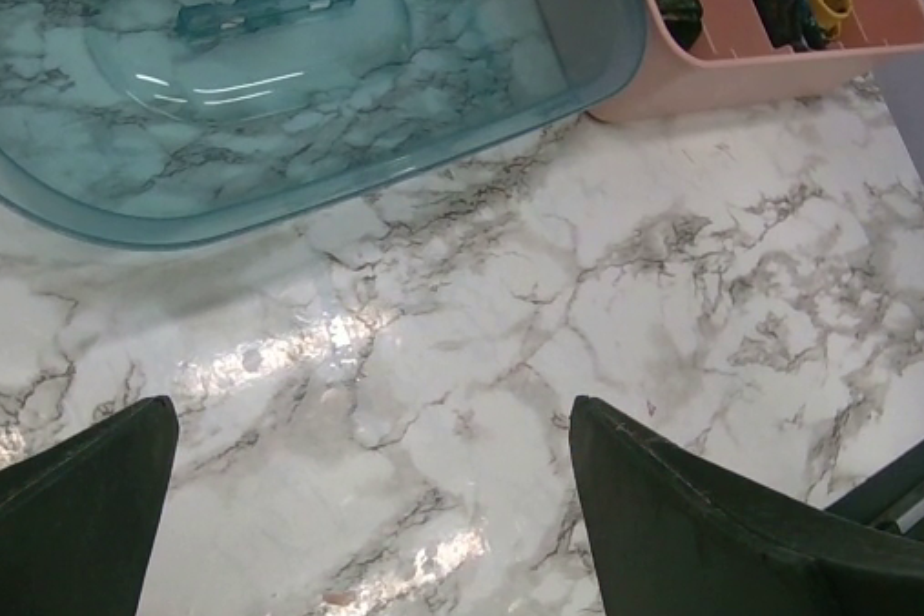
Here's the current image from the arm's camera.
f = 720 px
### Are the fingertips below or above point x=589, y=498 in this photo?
Above.

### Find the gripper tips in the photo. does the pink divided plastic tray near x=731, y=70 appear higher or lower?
Higher.

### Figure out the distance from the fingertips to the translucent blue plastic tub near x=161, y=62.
267 millimetres.

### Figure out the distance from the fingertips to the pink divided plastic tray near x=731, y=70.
374 millimetres.

